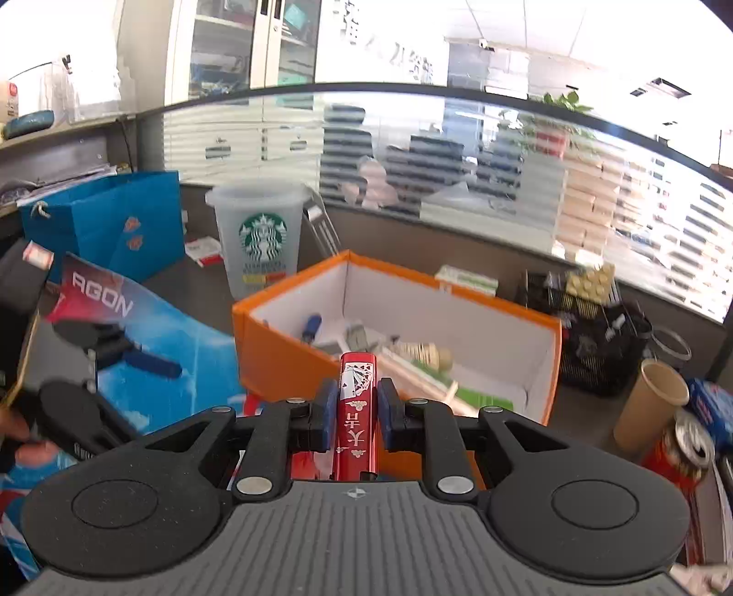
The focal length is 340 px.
(1) Point [416, 146] or point [557, 82]: which one is farther away from the camera?
Solution: point [557, 82]
(2) How far is point [416, 146] from point [207, 133] (m)?
Solution: approximately 0.504 metres
(3) Point [199, 111] — depth (m)?
Solution: approximately 0.658 metres
